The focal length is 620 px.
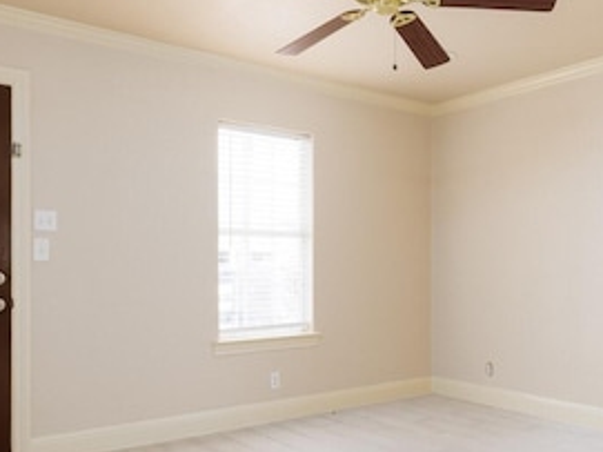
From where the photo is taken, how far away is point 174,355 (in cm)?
424

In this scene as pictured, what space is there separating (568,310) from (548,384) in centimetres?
60

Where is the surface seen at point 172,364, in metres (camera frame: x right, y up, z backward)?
(-0.88, -0.96, -4.22)

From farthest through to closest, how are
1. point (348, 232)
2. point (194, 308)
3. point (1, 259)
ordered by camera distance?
point (348, 232)
point (194, 308)
point (1, 259)

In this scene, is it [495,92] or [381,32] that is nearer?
[381,32]

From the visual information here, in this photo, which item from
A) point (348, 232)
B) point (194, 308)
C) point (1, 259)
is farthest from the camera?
point (348, 232)

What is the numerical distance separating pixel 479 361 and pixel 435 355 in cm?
52

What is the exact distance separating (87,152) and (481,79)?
120 inches

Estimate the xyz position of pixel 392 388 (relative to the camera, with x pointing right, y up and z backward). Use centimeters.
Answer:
(82, -145, -539)

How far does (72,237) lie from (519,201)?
11.2 ft

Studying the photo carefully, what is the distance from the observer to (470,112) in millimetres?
5529

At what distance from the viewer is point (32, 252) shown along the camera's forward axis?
3.76 m

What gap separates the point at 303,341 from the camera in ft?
16.0

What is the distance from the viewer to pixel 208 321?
4.41 meters

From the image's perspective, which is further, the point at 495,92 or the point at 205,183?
the point at 495,92

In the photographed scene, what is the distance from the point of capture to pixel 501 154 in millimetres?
5212

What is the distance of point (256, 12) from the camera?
3.74 meters

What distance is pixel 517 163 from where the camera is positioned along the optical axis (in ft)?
16.6

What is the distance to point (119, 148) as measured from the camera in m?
4.13

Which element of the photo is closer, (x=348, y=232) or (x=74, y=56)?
(x=74, y=56)

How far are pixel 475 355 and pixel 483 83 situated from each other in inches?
90.3

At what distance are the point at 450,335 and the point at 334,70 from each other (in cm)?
254

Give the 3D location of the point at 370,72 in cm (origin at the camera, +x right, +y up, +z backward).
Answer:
(54, 117, -486)
